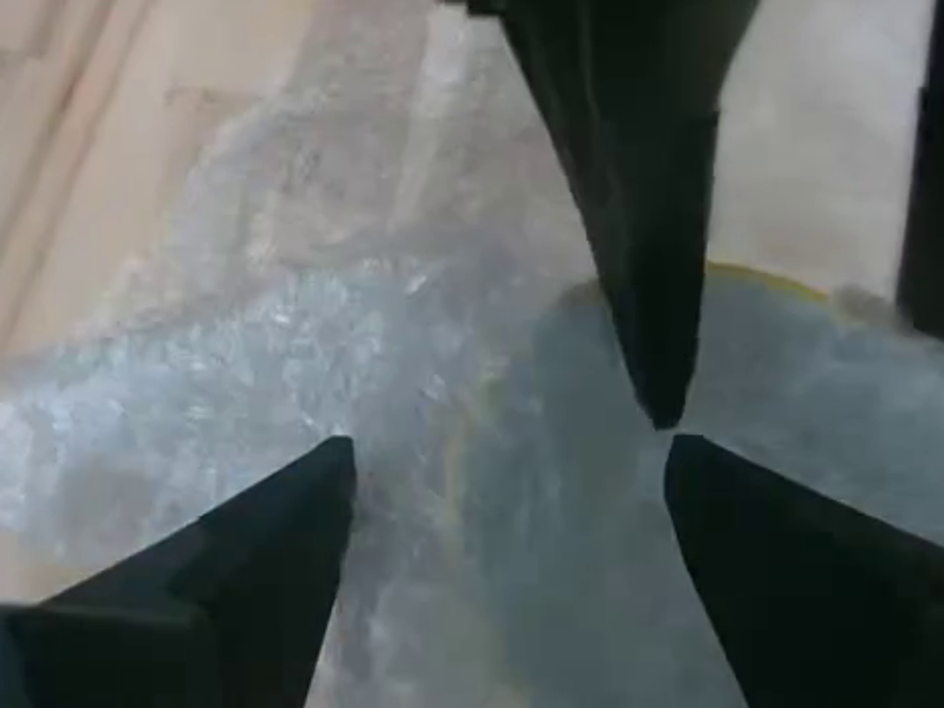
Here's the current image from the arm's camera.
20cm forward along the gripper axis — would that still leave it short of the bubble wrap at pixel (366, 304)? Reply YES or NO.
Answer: NO
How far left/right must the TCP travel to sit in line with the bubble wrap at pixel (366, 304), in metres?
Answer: Should be 0.036m to the left.
